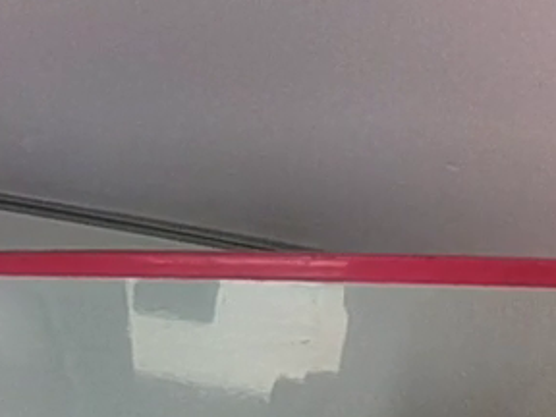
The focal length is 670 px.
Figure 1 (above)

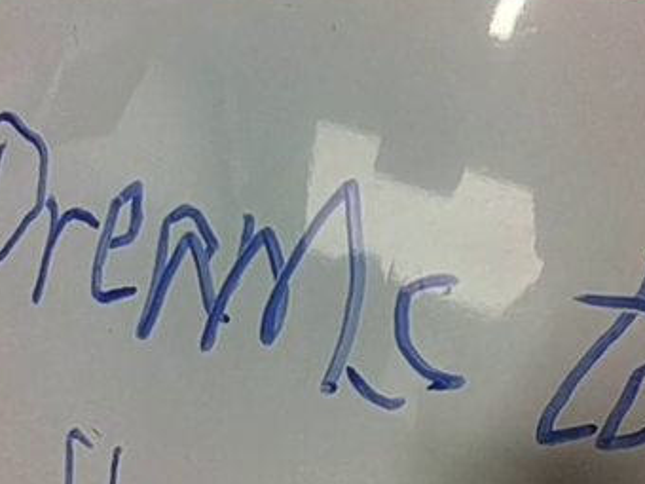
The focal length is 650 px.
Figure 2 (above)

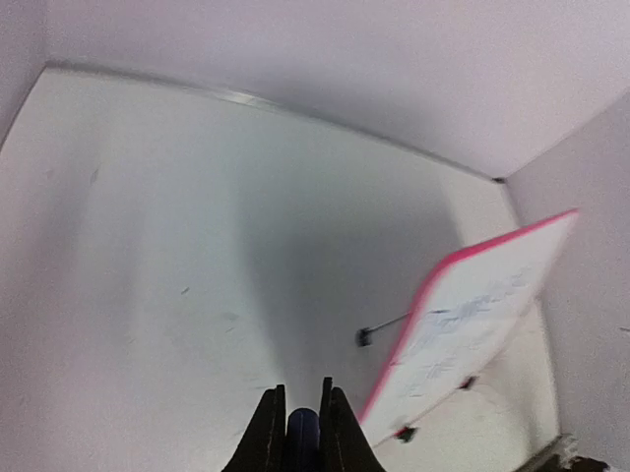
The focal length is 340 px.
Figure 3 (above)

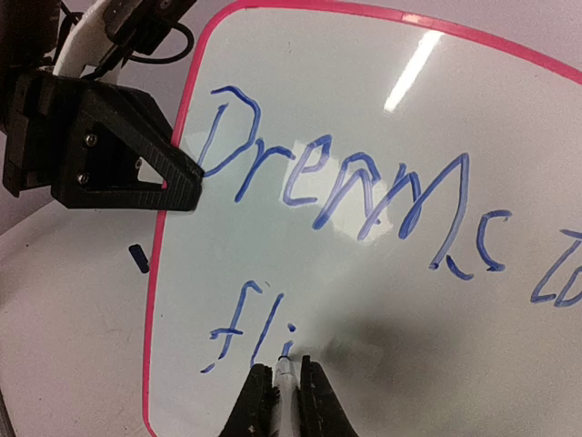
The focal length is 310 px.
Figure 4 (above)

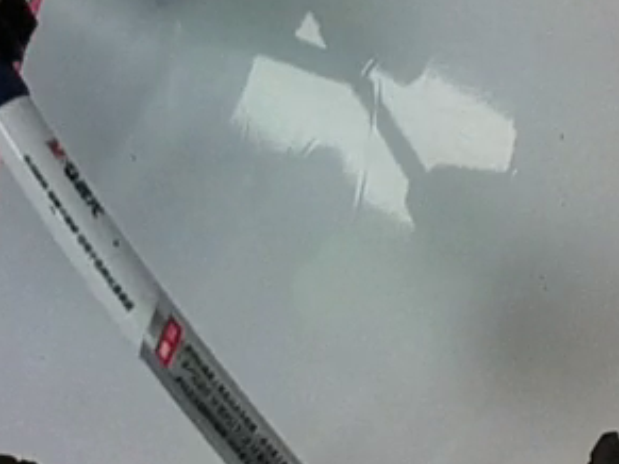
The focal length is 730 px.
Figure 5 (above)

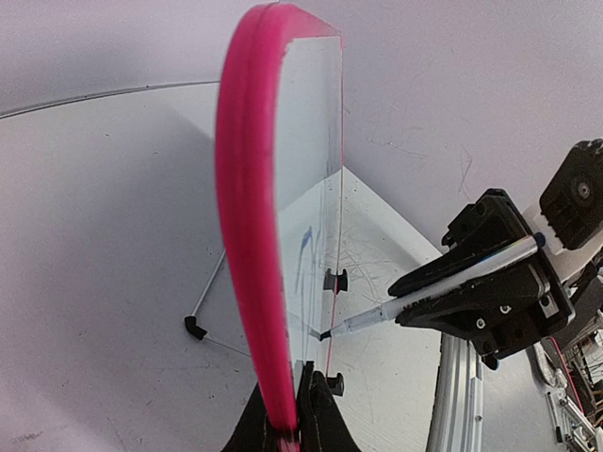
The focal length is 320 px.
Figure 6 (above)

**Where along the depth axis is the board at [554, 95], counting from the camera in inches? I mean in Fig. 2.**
4.4

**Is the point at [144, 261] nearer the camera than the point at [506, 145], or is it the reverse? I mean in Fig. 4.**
point at [506, 145]

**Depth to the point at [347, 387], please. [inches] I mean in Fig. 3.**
14.4

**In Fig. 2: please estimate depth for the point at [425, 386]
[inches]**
5.0

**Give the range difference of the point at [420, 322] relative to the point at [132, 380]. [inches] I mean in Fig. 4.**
-5.5

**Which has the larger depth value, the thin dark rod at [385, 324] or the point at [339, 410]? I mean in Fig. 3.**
thin dark rod at [385, 324]

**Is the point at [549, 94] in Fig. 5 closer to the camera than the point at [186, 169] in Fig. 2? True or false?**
False

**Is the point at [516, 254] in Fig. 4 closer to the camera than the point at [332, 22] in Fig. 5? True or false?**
True

